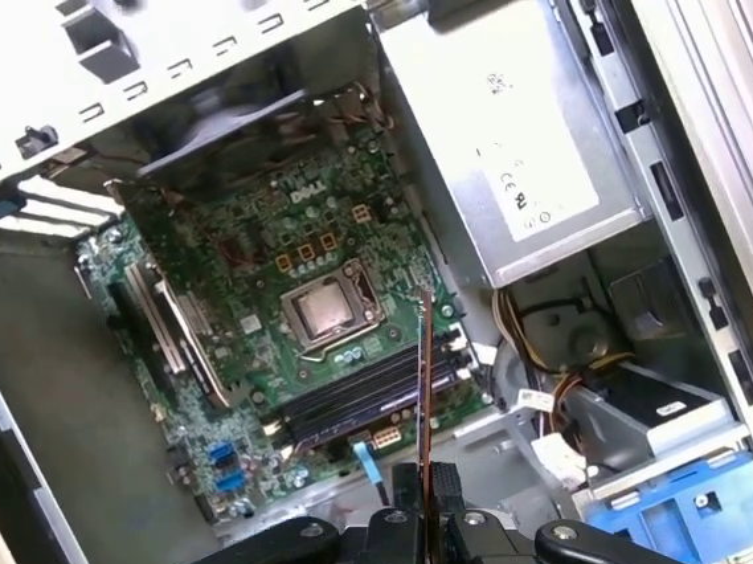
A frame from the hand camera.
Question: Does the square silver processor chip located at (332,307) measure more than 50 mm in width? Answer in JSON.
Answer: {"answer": true}

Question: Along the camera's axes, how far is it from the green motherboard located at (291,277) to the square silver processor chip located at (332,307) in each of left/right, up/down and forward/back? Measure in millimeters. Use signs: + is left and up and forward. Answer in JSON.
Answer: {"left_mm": -30, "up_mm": -22, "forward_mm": 3}

